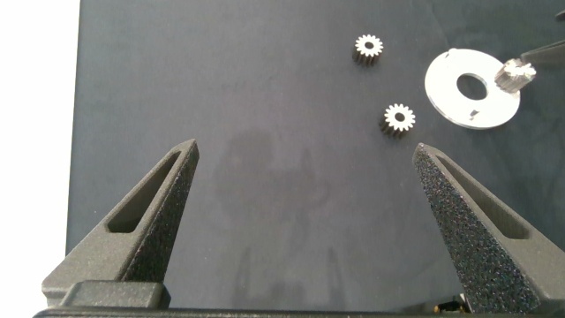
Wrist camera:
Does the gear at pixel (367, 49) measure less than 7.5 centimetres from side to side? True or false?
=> True.
